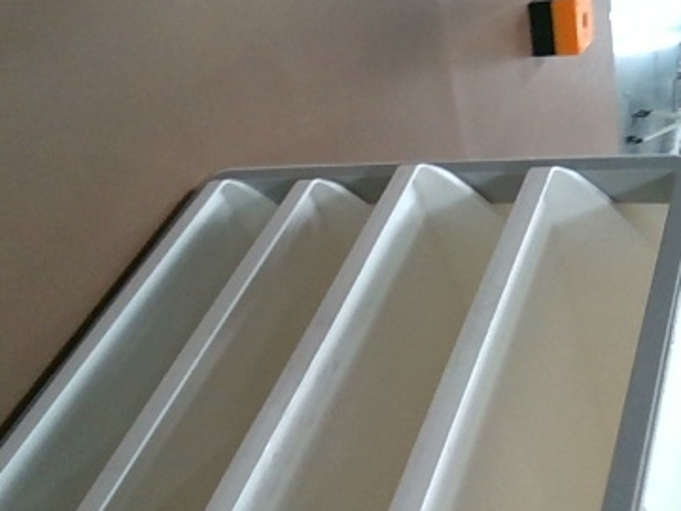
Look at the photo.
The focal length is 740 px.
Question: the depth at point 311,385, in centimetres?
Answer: I'd estimate 28.7 centimetres.

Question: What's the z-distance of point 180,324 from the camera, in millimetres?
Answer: It's roughly 392 millimetres from the lens.

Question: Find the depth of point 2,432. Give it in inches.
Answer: Approximately 14.0 inches.

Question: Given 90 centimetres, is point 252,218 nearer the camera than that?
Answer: yep

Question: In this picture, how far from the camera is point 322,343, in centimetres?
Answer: Roughly 29.5 centimetres from the viewpoint.

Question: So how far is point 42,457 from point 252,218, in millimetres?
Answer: Estimated: 172 millimetres.

